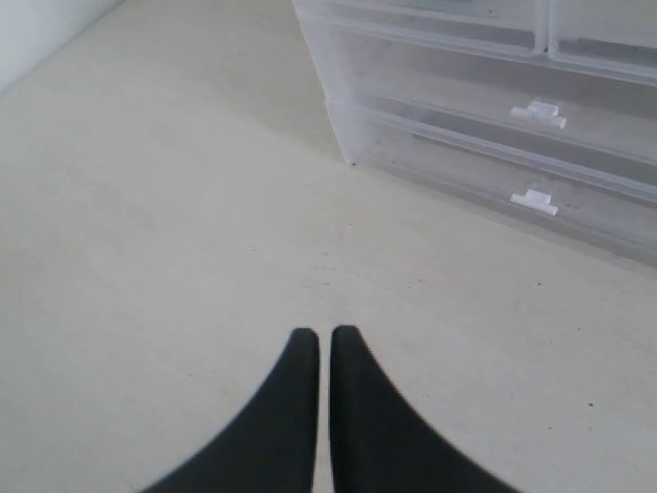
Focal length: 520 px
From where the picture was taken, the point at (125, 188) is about 55.1 cm away.
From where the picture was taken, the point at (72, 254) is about 51.1 cm away.
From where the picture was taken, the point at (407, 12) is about 30.5 cm away.
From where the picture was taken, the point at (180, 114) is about 61.1 cm away.
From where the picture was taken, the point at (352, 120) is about 41.8 cm away.
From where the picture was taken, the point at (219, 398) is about 37.3 cm away.
